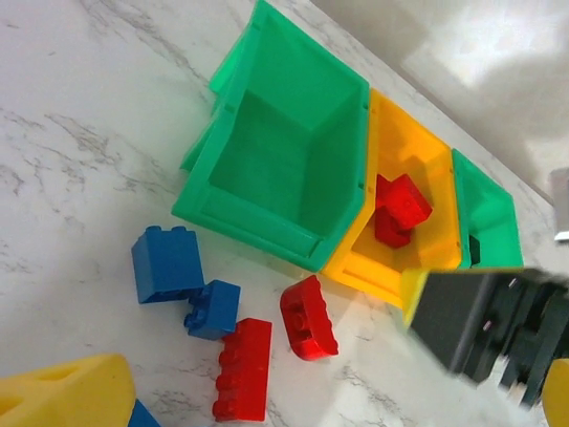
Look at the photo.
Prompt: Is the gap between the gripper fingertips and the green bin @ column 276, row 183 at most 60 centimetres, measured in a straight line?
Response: Yep

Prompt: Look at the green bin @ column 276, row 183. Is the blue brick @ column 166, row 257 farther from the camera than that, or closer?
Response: closer

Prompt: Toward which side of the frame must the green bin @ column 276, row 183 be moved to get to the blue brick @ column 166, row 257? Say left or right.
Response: left

